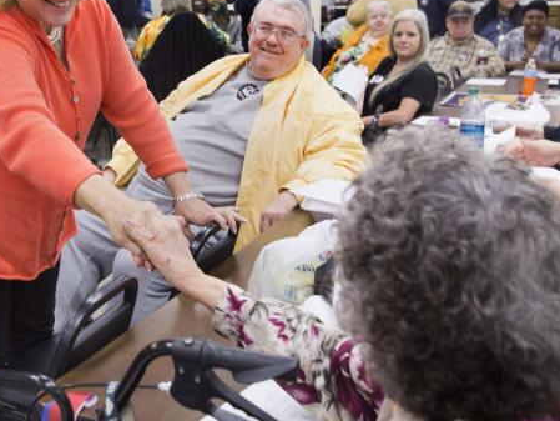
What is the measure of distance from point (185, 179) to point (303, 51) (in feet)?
3.29

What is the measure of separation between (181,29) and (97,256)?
299cm

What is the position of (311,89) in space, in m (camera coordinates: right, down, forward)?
(0.10, -0.39, 2.55)

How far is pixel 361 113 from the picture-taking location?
4185mm

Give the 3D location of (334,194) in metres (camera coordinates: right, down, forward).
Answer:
(0.15, -0.04, 2.13)

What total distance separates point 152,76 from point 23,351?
362 centimetres

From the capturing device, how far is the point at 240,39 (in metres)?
7.94

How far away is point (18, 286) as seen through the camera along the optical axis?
1.62 metres

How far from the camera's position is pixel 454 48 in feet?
18.6

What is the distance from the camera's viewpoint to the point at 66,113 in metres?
1.53

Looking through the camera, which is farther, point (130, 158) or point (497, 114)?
point (497, 114)

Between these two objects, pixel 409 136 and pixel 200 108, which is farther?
pixel 200 108

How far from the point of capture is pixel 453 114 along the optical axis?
400 cm

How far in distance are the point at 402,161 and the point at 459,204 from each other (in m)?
0.09

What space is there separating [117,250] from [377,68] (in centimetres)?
240

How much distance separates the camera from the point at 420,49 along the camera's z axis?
402 centimetres

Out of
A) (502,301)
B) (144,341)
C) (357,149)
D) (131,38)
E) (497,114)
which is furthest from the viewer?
(131,38)

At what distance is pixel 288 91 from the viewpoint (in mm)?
2532

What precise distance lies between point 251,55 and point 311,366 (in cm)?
171

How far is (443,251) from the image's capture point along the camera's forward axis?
2.34 ft

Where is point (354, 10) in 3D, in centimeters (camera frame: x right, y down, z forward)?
(50, -133, 521)

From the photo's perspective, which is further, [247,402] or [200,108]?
[200,108]

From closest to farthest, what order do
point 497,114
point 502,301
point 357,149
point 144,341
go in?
point 502,301 < point 144,341 < point 357,149 < point 497,114
